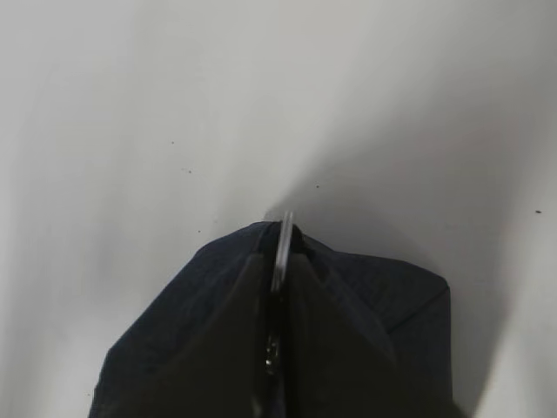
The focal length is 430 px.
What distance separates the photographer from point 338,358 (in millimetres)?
71

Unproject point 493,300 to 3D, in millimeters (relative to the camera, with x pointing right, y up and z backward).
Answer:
(117, -59, -237)

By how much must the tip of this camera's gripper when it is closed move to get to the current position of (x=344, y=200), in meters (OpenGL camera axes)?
(0.043, 0.021, -0.158)

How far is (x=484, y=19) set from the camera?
234 millimetres

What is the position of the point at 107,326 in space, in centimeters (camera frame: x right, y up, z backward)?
(-16.3, -12.6, -40.7)

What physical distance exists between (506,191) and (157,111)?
269 millimetres

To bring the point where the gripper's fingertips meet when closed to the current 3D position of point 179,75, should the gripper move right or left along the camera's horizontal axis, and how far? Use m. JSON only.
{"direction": "left", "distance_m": 0.080}

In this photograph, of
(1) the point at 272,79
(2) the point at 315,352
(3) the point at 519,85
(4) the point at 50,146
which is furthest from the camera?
(4) the point at 50,146

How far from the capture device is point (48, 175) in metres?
0.45

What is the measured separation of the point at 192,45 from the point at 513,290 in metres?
0.28

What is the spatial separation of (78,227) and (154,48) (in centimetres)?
19.1

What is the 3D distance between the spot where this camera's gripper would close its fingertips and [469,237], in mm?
162

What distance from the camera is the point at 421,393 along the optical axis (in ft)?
0.20

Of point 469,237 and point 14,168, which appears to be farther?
point 14,168

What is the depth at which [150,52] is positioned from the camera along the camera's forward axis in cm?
36.2

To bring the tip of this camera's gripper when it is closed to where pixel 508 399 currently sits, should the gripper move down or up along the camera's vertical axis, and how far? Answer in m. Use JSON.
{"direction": "down", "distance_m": 0.087}

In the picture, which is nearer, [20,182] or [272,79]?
[272,79]

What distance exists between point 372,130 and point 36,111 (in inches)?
14.39

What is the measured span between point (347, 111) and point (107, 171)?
0.24 metres

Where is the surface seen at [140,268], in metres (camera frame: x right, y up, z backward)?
(-0.124, -0.067, -0.380)

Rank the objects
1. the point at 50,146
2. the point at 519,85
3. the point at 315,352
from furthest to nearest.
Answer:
the point at 50,146, the point at 519,85, the point at 315,352

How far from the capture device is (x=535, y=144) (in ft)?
0.74

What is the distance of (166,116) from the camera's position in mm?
356

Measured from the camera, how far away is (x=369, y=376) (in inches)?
2.58

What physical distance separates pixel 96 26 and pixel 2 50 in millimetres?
163

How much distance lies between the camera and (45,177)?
1.466 ft

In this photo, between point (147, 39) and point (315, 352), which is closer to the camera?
point (315, 352)
